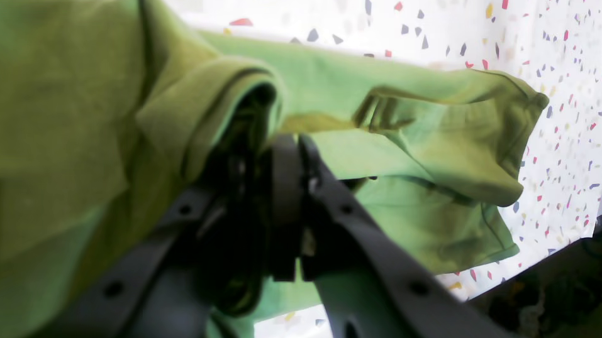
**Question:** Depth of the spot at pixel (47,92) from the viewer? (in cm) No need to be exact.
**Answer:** 12

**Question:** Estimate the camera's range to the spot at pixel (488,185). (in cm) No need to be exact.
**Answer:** 28

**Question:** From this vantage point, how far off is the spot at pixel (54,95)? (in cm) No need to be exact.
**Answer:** 12

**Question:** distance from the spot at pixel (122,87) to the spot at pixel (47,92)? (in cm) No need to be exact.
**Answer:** 3

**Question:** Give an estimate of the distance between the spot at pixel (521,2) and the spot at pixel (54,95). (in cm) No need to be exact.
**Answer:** 38

